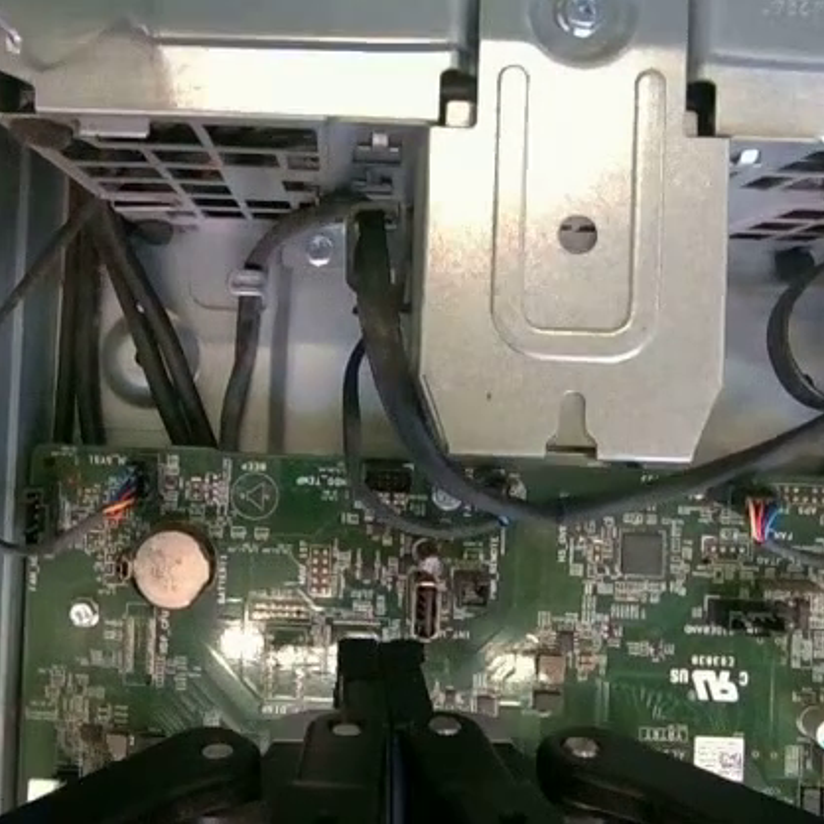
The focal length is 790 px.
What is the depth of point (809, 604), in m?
0.203
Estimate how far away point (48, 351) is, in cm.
21.8
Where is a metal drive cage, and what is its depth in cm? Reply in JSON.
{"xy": [572, 261], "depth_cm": 12.4}
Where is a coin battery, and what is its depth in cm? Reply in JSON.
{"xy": [174, 566], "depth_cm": 20.0}
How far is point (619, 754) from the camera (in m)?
0.104
